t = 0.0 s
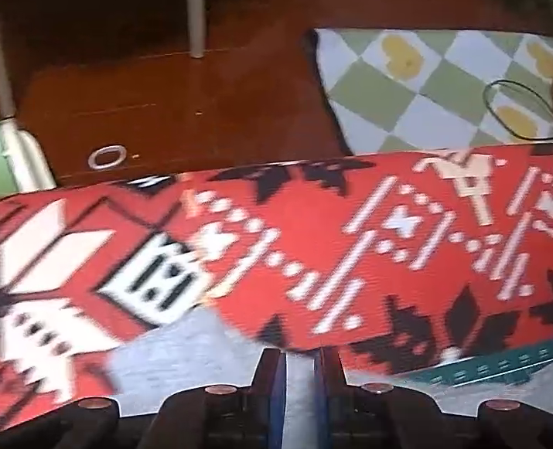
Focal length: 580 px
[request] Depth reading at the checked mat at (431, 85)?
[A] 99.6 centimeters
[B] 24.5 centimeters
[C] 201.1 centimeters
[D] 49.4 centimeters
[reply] A
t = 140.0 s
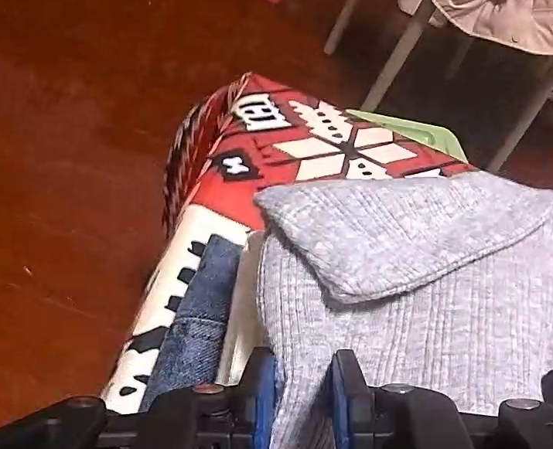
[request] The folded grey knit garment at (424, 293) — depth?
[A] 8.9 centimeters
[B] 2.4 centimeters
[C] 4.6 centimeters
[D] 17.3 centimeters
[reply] D
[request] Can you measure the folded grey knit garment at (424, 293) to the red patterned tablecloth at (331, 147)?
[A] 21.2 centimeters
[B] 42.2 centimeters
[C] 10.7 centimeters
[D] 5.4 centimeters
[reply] A
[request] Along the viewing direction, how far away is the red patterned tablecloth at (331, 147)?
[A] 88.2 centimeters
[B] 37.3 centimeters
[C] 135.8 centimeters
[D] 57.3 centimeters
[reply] B
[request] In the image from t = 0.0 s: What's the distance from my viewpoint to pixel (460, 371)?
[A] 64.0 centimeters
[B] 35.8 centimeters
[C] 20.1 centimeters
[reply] C
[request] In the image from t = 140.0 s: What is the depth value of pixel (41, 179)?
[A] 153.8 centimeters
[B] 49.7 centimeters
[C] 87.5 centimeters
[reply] C
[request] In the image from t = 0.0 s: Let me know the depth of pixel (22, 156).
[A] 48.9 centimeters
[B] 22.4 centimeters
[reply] A
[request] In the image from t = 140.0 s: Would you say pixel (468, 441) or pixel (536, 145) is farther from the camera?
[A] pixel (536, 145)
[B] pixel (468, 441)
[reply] A
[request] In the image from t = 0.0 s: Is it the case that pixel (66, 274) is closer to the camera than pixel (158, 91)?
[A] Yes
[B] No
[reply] A
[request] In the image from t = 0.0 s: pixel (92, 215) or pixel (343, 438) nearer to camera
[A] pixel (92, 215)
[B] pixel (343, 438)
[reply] B
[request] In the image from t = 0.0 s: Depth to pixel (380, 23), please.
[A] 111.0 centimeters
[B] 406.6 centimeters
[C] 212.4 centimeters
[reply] A
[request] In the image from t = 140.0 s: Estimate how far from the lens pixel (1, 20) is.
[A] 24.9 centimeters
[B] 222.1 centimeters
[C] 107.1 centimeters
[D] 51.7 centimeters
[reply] C
